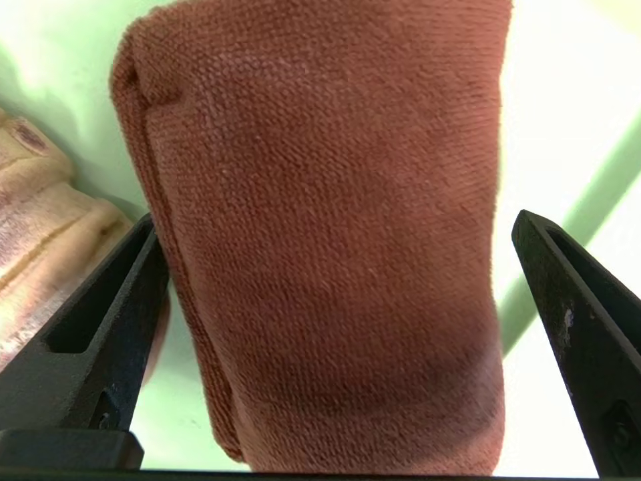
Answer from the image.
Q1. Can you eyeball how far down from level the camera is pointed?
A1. 69°

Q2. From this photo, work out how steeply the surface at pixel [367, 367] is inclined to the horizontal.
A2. 22°

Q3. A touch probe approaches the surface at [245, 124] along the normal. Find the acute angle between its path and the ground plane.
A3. 84°

